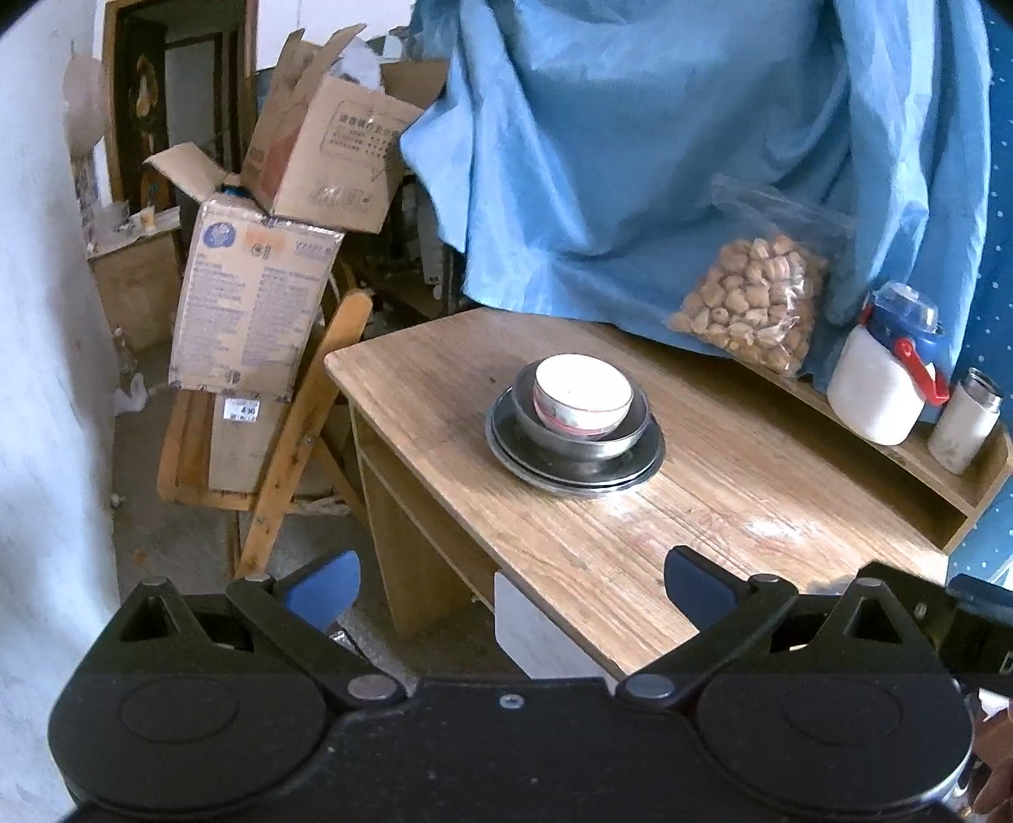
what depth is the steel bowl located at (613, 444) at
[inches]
15.2 inches.

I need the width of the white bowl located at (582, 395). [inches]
3.4 inches.

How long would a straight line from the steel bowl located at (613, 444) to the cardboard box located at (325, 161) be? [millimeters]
487 millimeters.

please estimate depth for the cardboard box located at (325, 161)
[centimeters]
49.0 centimeters.

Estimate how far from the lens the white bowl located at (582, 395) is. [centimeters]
39.9 centimeters.

